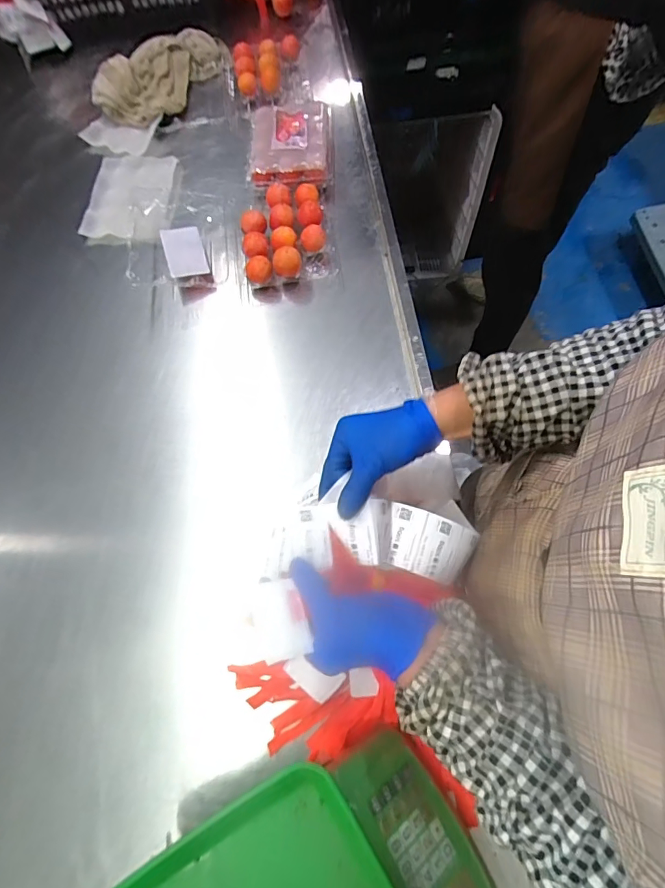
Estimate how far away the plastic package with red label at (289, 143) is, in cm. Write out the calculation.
Edge pixels: (289, 104), (289, 182)
Real span ~ 14.1 cm
Apparent span = 182 - 104 = 78 px
Focal length ~ 450 px
Depth = focal length * real span / apparent span = 450 * 14.1 / 78 = 81.3 cm
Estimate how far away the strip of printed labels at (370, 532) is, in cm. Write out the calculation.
Edge pixels: (274, 529), (477, 534)
Real span ~ 19.7 cm
Apparent span = sqrt((477 - 274)**2 + (534 - 529)**2) = 203 px
Depth = focal length * real span / apparent span = 450 * 19.7 / 203 = 43.7 cm
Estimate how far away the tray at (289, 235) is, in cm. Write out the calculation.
Edge pixels: (284, 182), (284, 284)
Real span ~ 17.0 cm
Apparent span = 284 - 182 = 102 px
Depth = focal length * real span / apparent span = 450 * 17.0 / 102 = 75.0 cm
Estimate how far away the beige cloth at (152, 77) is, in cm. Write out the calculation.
Edge pixels: (97, 107), (226, 46)
Real span ~ 28.1 cm
Apparent span = sqrt((226 - 97)**2 + (107 - 46)**2) = 143 px
Depth = focal length * real span / apparent span = 450 * 28.1 / 143 = 88.4 cm
